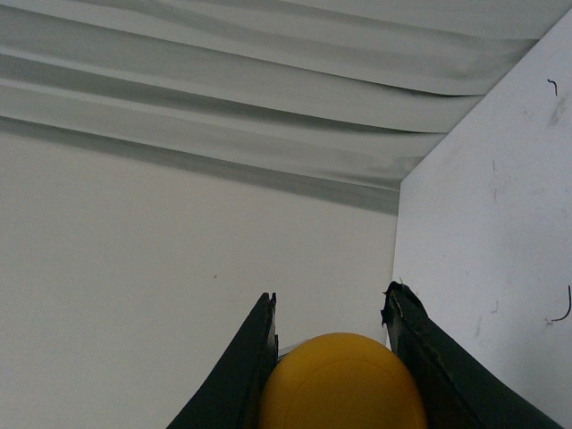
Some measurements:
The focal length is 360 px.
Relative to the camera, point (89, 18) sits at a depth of 49.0 cm.
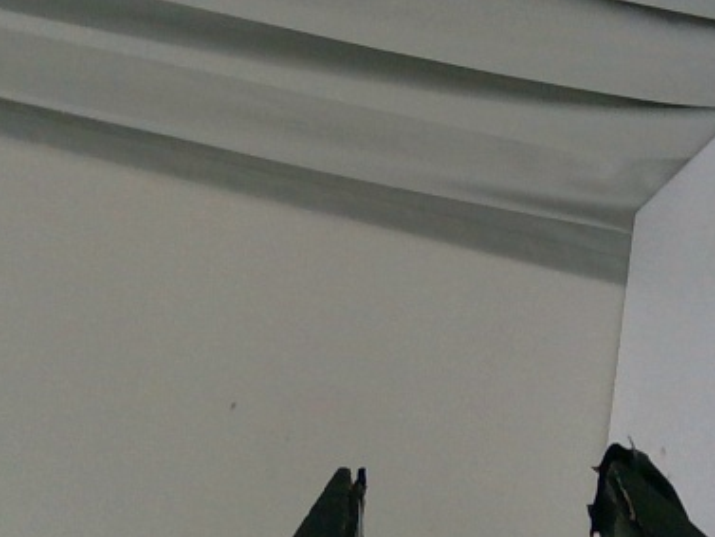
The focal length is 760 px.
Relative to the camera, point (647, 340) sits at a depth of 77.7 cm.
